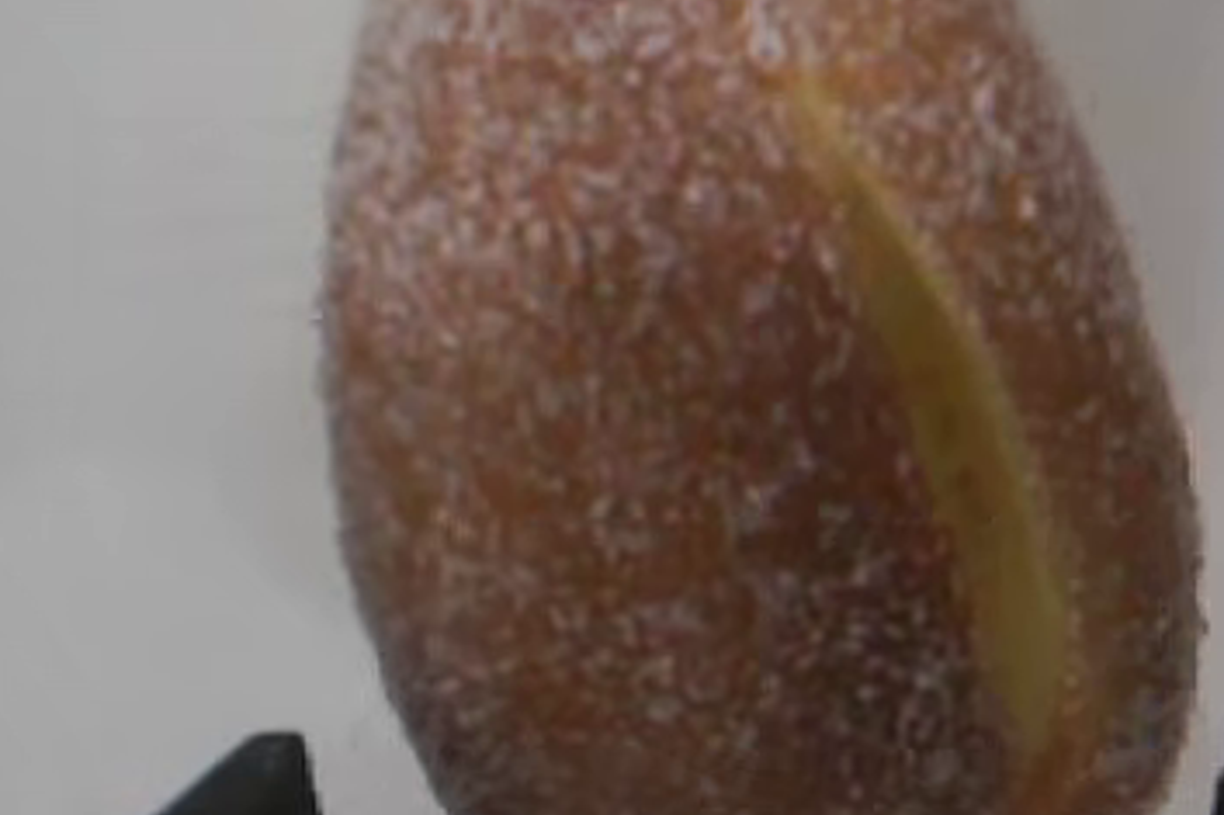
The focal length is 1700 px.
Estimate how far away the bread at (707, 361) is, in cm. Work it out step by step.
Real size ≈ 5.6 cm
Opposite edges: (335, 472), (1120, 240)
Apparent size = √((1120 - 335)² + (472 - 240)²) = 819 px
Distance = focal length · real size / apparent size = 1700 · 5.6 / 819 = 11.6 cm
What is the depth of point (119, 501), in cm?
17.5
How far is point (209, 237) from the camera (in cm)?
16.5
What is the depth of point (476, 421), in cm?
10.8
